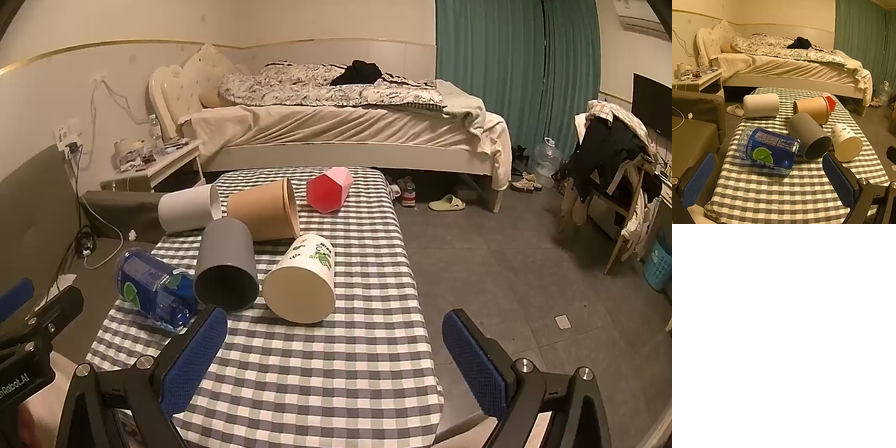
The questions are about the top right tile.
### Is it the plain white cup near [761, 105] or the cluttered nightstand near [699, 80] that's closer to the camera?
The plain white cup.

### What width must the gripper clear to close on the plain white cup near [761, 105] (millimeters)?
68 mm.

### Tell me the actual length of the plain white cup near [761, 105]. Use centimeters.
10.2 cm.

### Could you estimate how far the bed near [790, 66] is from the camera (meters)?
1.262 m.

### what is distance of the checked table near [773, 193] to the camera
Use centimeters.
19.9 cm.

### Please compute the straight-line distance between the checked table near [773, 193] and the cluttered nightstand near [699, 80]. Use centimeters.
97.0 cm.

